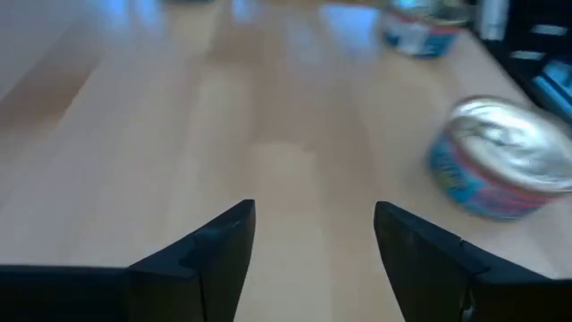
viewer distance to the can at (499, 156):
17.6 cm
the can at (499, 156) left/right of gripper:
Right
